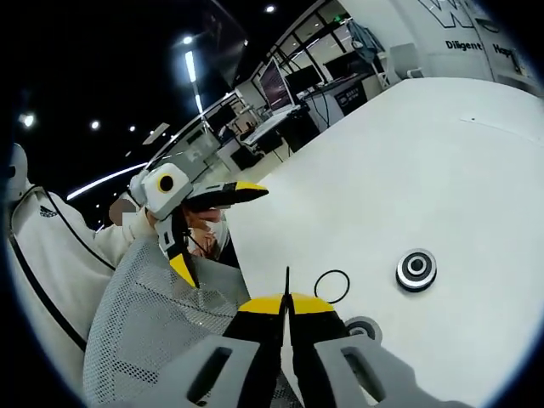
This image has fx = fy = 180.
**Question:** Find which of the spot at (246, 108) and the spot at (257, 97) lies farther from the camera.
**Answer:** spot at (257, 97)

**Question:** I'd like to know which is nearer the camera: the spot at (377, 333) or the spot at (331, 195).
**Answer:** spot at (377, 333)

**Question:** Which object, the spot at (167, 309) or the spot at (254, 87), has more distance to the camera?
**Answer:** spot at (254, 87)

